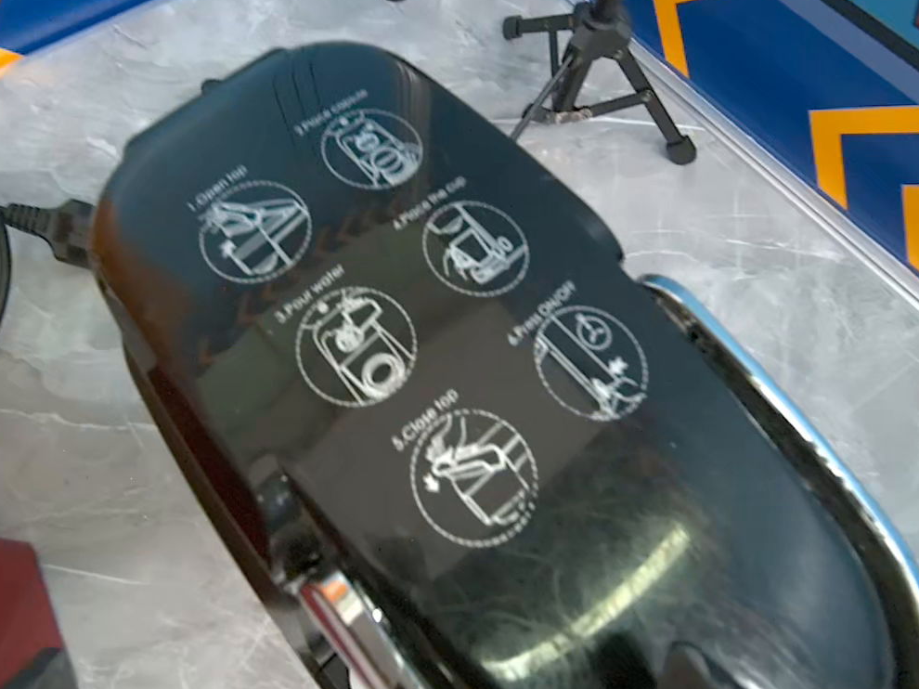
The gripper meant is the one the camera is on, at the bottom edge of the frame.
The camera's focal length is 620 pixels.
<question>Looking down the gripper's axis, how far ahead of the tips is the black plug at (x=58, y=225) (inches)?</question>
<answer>About 12 in along the axis.</answer>
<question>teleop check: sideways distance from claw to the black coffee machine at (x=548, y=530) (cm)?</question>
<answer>3 cm to the right, roughly.</answer>
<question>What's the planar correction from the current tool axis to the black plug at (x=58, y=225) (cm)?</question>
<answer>In the gripper frame, pointing the fingers straight at the black plug at (x=58, y=225) calls for a shift of 19 cm to the left and 3 cm down.</answer>
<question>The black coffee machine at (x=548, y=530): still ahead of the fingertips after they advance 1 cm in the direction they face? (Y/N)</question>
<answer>Y.</answer>
